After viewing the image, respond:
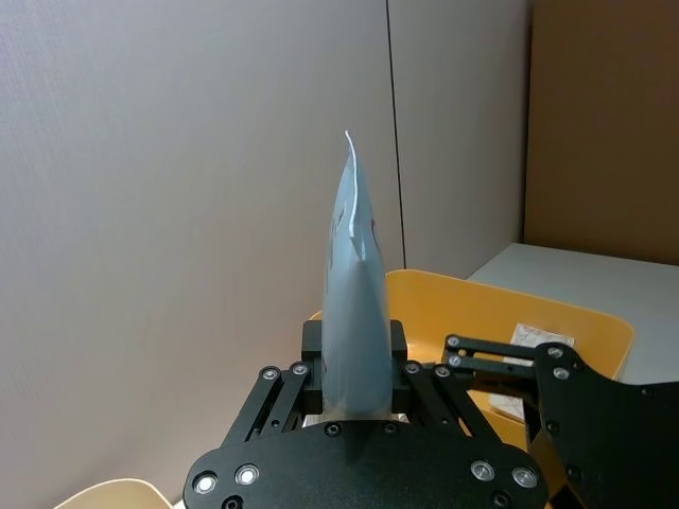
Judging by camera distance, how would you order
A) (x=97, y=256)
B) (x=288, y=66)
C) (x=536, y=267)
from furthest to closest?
(x=536, y=267) > (x=288, y=66) > (x=97, y=256)

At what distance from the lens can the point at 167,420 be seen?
40.0cm

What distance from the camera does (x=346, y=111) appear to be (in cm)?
50.3

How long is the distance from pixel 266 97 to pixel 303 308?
243 millimetres

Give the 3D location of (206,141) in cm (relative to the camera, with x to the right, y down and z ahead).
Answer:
(-12.1, -10.5, 38.1)

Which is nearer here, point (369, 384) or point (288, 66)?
point (369, 384)

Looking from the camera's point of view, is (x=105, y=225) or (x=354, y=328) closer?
(x=354, y=328)

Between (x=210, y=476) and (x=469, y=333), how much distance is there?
0.50 meters

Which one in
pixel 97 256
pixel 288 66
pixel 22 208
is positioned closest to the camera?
pixel 22 208

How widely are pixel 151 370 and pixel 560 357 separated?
0.34m

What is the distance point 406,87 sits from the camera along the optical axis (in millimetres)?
578

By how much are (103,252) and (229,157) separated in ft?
0.47

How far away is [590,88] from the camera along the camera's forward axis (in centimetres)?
77.4

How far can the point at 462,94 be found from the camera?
2.241 feet

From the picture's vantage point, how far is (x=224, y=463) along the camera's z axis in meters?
0.11

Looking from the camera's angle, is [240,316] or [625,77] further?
[625,77]

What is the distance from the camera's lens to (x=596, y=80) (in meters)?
0.76

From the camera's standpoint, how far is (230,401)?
1.486 ft

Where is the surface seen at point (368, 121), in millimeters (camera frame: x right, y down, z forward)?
(39, -173, 534)

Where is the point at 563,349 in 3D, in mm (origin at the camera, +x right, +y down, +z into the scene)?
(97, 40, 179)

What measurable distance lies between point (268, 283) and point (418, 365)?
12.81 inches

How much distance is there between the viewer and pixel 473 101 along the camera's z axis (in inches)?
28.02

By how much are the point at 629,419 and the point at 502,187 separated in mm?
770
